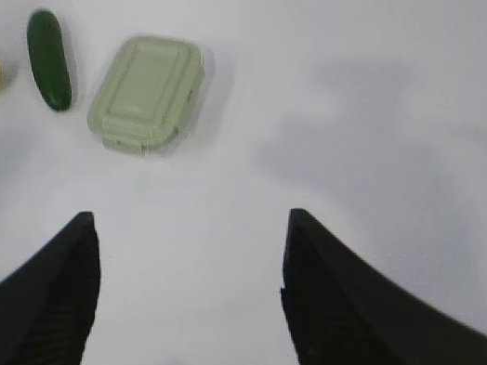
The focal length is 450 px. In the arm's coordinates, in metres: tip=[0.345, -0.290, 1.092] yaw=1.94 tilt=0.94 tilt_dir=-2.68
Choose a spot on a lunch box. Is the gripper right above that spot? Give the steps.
Lunch box: at (146, 94)
Where the gripper would land: (231, 354)
Gap right in the image ≈ -0.074 m
Gap up in the image ≈ 0.255 m
Image right, in the arm's axes = (cos(yaw), sin(yaw)) = (cos(1.94), sin(1.94)) = (-0.361, 0.933)
Image up, in the arm's axes = (-sin(yaw), cos(yaw)) = (-0.933, -0.361)
Move = gap right · image right + gap up · image up = -0.074 · (-0.361, 0.933) + 0.255 · (-0.933, -0.361) = (-0.211, -0.161) m
Target = tip + move = (0.345, -0.290) + (-0.211, -0.161) = (0.134, -0.451) m
Length of the move = √((-0.211)² + (-0.161)²) = 0.265 m
Lined up (within 0.02 m)? 0.265 ≥ 0.02, so no
